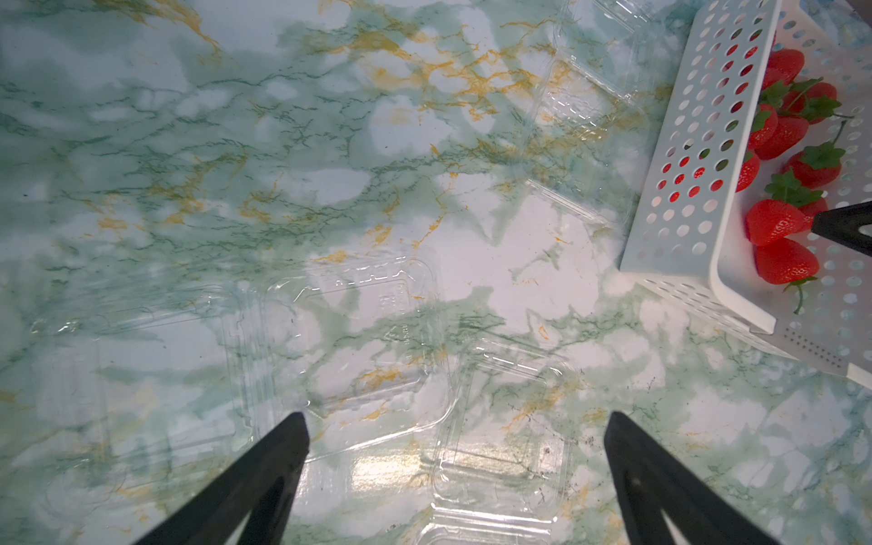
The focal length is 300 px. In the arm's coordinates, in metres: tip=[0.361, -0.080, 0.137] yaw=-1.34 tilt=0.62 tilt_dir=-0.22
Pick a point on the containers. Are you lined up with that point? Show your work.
Containers: pixel (367, 339)
Spot straight below the gripper: (398, 349)
Error right in the picture ≈ -0.021 m
Error up in the picture ≈ 0.008 m
Picture right, in the arm's axes = (cos(yaw), sin(yaw)) = (cos(-1.34), sin(-1.34)) = (0.229, -0.973)
Picture up, in the arm's axes = (-sin(yaw), cos(yaw)) = (0.973, 0.229)
Move = error right × picture right + error up × picture up = -0.021 × (0.229, -0.973) + 0.008 × (0.973, 0.229) = (0.003, 0.022) m
New position = tip + move = (0.361, -0.080) + (0.003, 0.022) = (0.364, -0.058) m
Length of the move = √(0.003² + 0.022²) = 0.022 m
Lined up (within 0.02 m)? 0.022 ≥ 0.02, so no
